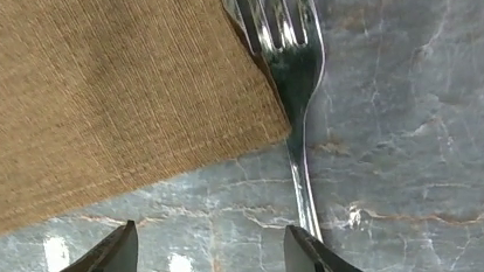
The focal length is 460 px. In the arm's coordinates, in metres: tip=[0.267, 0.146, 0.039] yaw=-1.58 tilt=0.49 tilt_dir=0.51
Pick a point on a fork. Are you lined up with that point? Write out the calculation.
Fork: at (292, 55)
Where the gripper would land: (229, 194)
Gap right in the image: about 0.021 m
Gap up in the image: about 0.054 m
Image right, in the arm's axes = (cos(yaw), sin(yaw)) = (cos(-1.58), sin(-1.58)) = (-0.009, -1.000)
Image up, in the arm's axes = (-sin(yaw), cos(yaw)) = (1.000, -0.009)
Move = gap right * image right + gap up * image up = 0.021 * (-0.009, -1.000) + 0.054 * (1.000, -0.009) = (0.054, -0.021) m
Goal = tip + move = (0.267, 0.146) + (0.054, -0.021) = (0.321, 0.125) m
Length of the move = sqrt(0.054^2 + (-0.021)^2) = 0.058 m
Lined up (within 0.02 m)? 0.058 >= 0.02, so no
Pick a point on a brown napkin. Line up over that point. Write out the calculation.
Brown napkin: at (46, 61)
Where the gripper would land: (229, 194)
Gap right in the image: about -0.068 m
Gap up in the image: about 0.048 m
Image right, in the arm's axes = (cos(yaw), sin(yaw)) = (cos(-1.58), sin(-1.58)) = (-0.009, -1.000)
Image up, in the arm's axes = (-sin(yaw), cos(yaw)) = (1.000, -0.009)
Move = gap right * image right + gap up * image up = -0.068 * (-0.009, -1.000) + 0.048 * (1.000, -0.009) = (0.049, 0.068) m
Goal = tip + move = (0.267, 0.146) + (0.049, 0.068) = (0.316, 0.214) m
Length of the move = sqrt(0.049^2 + 0.068^2) = 0.084 m
Lined up before the move (within 0.02 m)? 0.084 >= 0.02, so no
